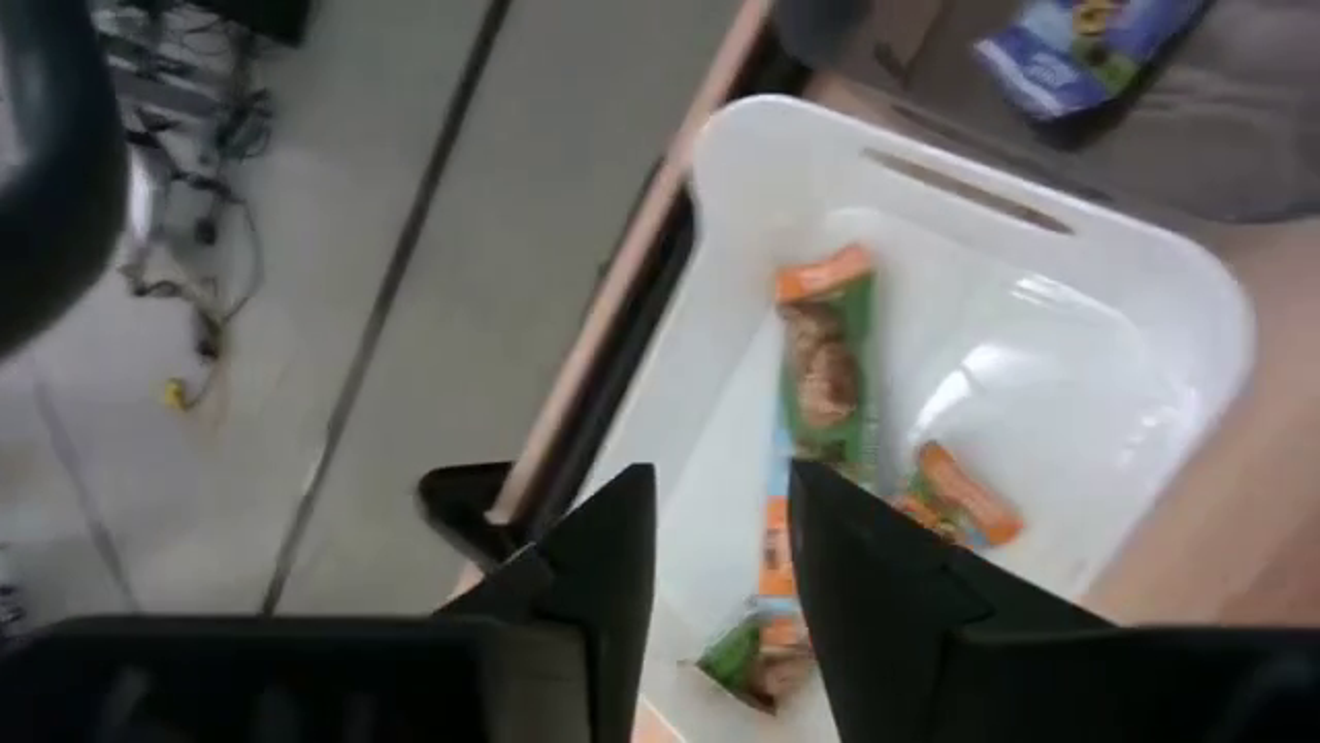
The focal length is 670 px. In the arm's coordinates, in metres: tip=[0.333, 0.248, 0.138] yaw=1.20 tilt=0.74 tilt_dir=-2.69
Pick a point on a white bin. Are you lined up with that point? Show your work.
White bin: pixel (1073, 393)
Going straight down, the gripper lands at: (922, 478)
Gap right in the image ≈ 0.044 m
Gap up in the image ≈ 0.027 m
Image right, in the arm's axes = (cos(yaw), sin(yaw)) = (cos(1.20), sin(1.20)) = (0.362, 0.932)
Image up, in the arm's axes = (-sin(yaw), cos(yaw)) = (-0.932, 0.362)
Move = gap right × image right + gap up × image up = 0.044 × (0.362, 0.932) + 0.027 × (-0.932, 0.362) = (-0.009, 0.051) m
Target = tip + move = (0.333, 0.248) + (-0.009, 0.051) = (0.324, 0.299) m
Distance to move = √((-0.009)² + 0.051²) = 0.052 m
Lined up (within 0.02 m)? 0.052 ≥ 0.02, so no
